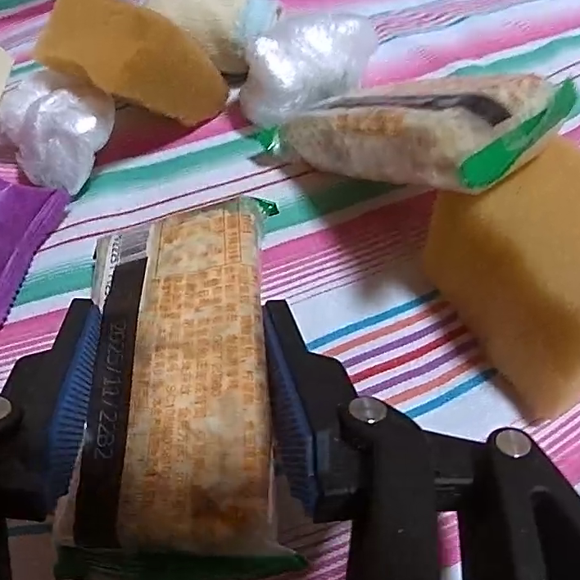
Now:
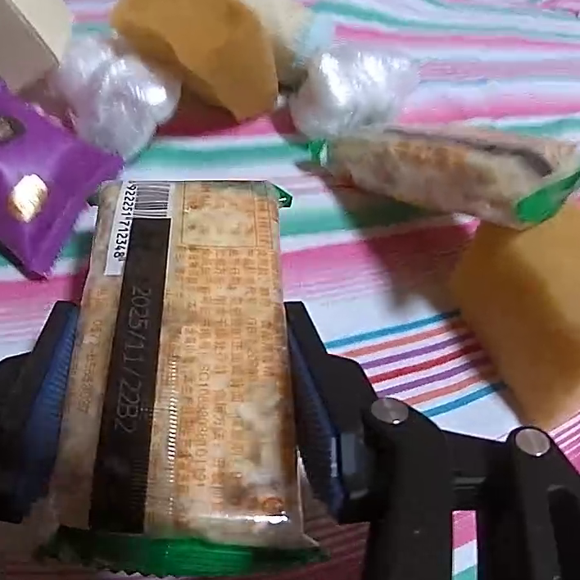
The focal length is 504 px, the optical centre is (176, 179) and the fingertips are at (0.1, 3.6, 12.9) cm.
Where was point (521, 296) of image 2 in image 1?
[496, 267]
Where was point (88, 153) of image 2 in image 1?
[24, 196]
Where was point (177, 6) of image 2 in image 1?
[89, 31]
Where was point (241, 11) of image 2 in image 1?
[151, 19]
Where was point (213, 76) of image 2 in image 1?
[133, 91]
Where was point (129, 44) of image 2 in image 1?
[61, 77]
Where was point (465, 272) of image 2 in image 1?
[435, 247]
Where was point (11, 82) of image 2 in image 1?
out of view
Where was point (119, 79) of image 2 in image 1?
[48, 116]
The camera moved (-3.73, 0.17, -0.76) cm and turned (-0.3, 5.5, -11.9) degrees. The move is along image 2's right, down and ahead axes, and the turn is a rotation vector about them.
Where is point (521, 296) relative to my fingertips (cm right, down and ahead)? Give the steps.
In image 1: (496, 267)
Lens distortion: too large to triangulate
Depth: about 11.4 cm
Right of the camera: about 9.6 cm
Down from the camera: about 3.3 cm
Offset = (right, down, depth) - fingertips = (9.6, 3.3, 11.4) - (0.1, 3.6, 12.9) = (9.5, -0.3, -1.5) cm
Between the fingers? no
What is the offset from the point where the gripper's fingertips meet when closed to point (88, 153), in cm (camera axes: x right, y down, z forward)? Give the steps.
In image 1: (24, 196)
Lens distortion: small
Corrected for the turn = (24, 196) rotated by (0.3, -5.5, 11.9) degrees = (-30, 156)
Parallax in x = -30 - 88 = -118 px
Pixels from centre = -30 - 176 = -206 px
Depth = (focal length * move right - pixels from centre * move ahead) / parallax = (504 * (-3.73) - (-206) * (-0.76)) / (-118) = (-1879.92 - 156.56) / (-118) = -2036.48 / (-118) = 17.3 cm
Right of the camera = (x - centre x) * depth / focal length = (88 - 176) * 17.3 / 504 = -3.0 cm
Down from the camera = (y - centre y) * depth / focal length = (153 - 179) * 17.3 / 504 = -0.9 cm
Offset = (right, down, depth) - fingertips = (-3.0, -0.9, 17.3) - (0.1, 3.6, 12.9) = (-3.1, -4.5, 4.4) cm
Between the fingers? no
